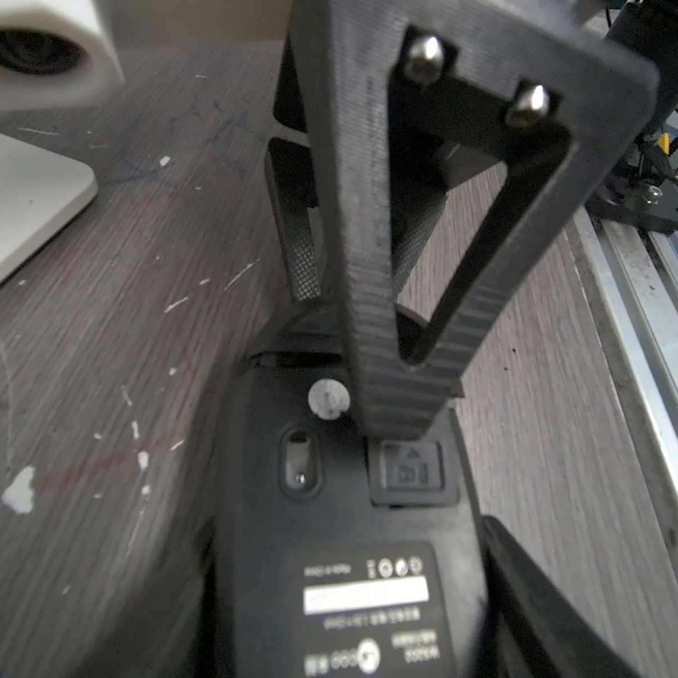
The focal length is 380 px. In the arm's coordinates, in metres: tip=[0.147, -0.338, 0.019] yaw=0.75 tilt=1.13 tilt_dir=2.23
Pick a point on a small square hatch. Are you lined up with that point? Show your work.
Small square hatch: at (412, 472)
Going straight down, the gripper lands at: (344, 539)
Offset right in the picture ≈ 0.010 m
Offset up in the picture ≈ 0.007 m
Picture right, in the arm's axes = (cos(yaw), sin(yaw)) = (cos(0.75), sin(0.75)) = (0.732, 0.682)
Picture up, in the arm's axes = (-sin(yaw), cos(yaw)) = (-0.682, 0.732)
Move = offset right × picture right + offset up × picture up = 0.010 × (0.732, 0.682) + 0.007 × (-0.682, 0.732) = (0.003, 0.012) m
Target = tip + move = (0.147, -0.338) + (0.003, 0.012) = (0.150, -0.326) m
Distance to move = √(0.003² + 0.012²) = 0.012 m
Lined up (within 0.02 m)? 0.012 < 0.02, so yes
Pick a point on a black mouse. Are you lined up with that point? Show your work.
Black mouse: at (342, 528)
Going straight down, the gripper lands at: (344, 539)
Offset right in the picture ≈ -0.006 m
Offset up in the picture ≈ -0.003 m
Picture right, in the arm's axes = (cos(yaw), sin(yaw)) = (cos(0.75), sin(0.75)) = (0.732, 0.682)
Picture up, in the arm's axes = (-sin(yaw), cos(yaw)) = (-0.682, 0.732)
Move = offset right × picture right + offset up × picture up = -0.006 × (0.732, 0.682) + (-0.003) × (-0.682, 0.732) = (-0.002, -0.006) m
Target = tip + move = (0.147, -0.338) + (-0.002, -0.006) = (0.145, -0.344) m
Distance to move = √((-0.002)² + (-0.006)²) = 0.006 m
Lined up (within 0.02 m)? 0.006 < 0.02, so yes
